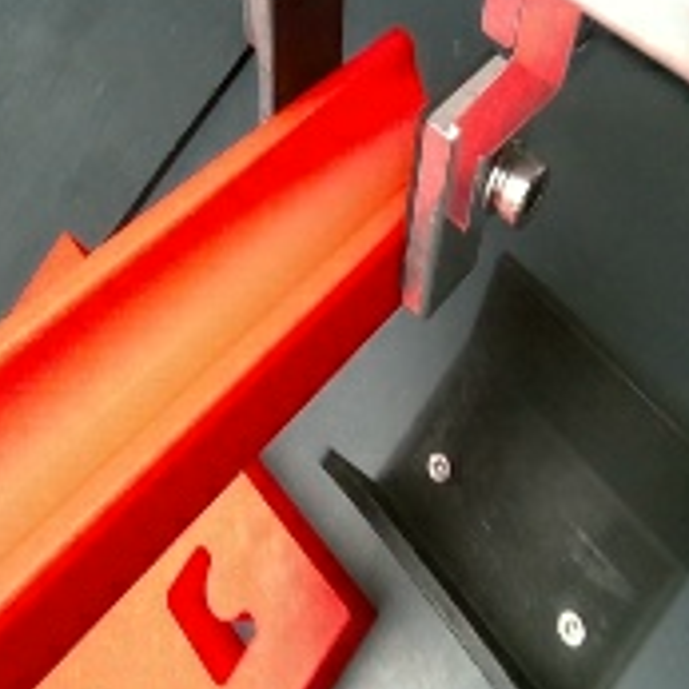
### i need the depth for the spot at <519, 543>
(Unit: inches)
11.1 inches from the camera.

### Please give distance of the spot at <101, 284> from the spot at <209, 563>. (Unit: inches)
roughly 7.4 inches

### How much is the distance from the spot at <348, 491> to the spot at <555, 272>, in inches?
Around 5.5 inches.

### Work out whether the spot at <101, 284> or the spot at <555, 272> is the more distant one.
The more distant is the spot at <555, 272>.

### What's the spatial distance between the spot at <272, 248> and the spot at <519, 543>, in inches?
Looks like 7.4 inches.

